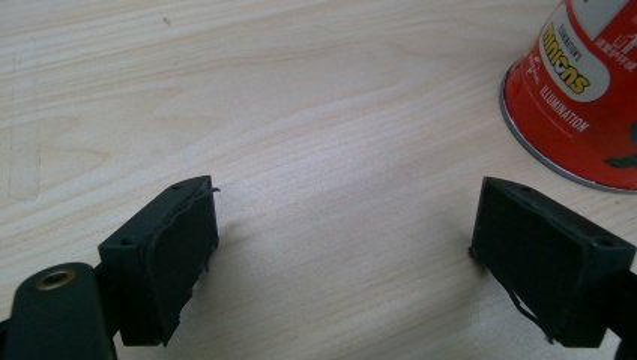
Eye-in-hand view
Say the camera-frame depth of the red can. 4.0 in.
